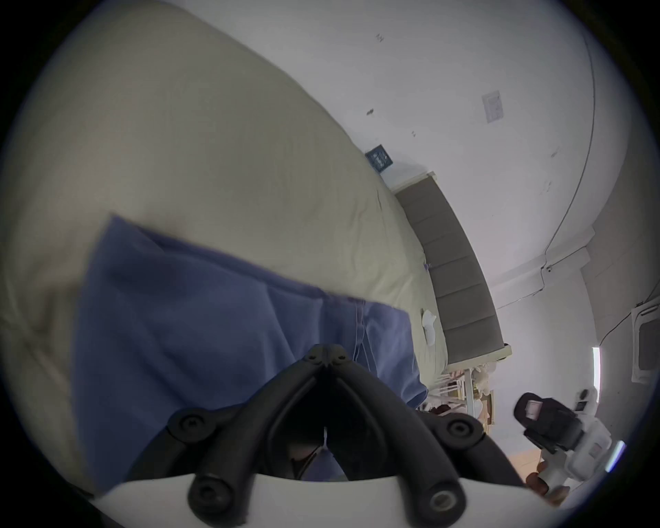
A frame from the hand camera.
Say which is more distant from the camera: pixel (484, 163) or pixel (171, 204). Pixel (484, 163) is the more distant one.
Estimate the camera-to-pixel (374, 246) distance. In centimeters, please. It's roughly 45.1 cm from the lens.
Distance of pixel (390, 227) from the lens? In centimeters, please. It's roughly 65.9 cm from the lens.
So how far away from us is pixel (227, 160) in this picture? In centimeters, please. About 17.0 cm.
